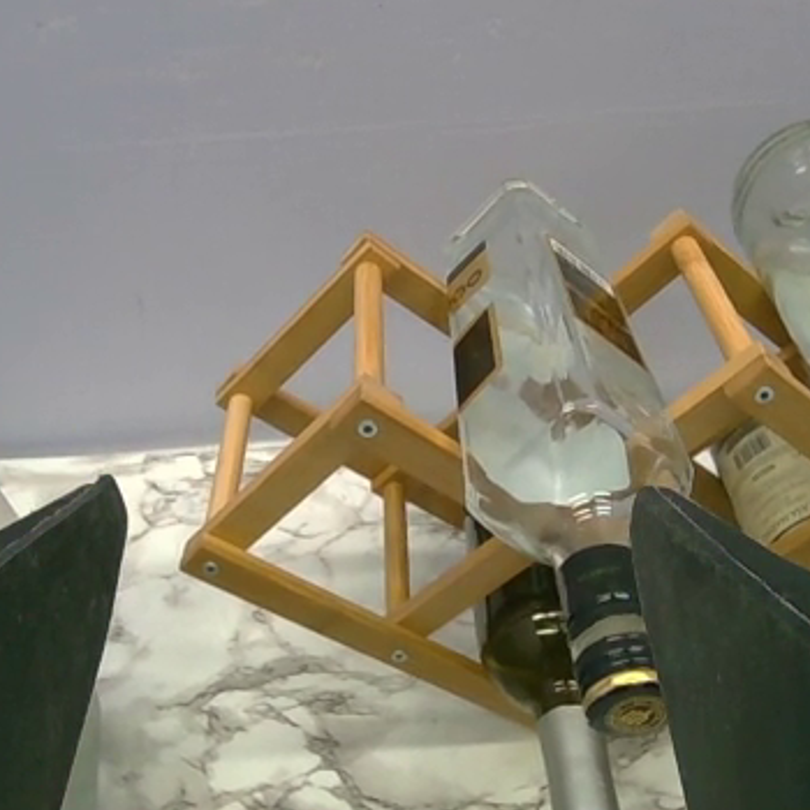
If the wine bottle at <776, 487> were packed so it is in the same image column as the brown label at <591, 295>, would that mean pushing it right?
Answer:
no
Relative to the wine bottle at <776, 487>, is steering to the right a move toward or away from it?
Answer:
toward
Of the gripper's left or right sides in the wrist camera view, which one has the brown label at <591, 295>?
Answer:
right
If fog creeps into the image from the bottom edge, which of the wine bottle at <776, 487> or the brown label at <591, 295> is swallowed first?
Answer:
the wine bottle
